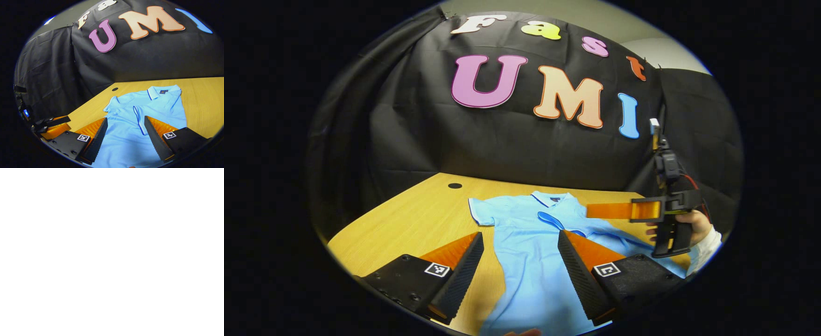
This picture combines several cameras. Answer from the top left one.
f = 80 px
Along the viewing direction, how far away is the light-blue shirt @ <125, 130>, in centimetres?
Approximately 19.1 centimetres.

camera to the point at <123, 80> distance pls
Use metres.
0.626 metres, roughly.

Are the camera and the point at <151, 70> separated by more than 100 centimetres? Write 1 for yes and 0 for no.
0

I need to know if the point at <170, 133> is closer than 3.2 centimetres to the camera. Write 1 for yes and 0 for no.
0

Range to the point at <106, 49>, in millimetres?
Its depth is about 536 millimetres.

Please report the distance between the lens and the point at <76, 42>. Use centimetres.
It's 71.3 centimetres away.

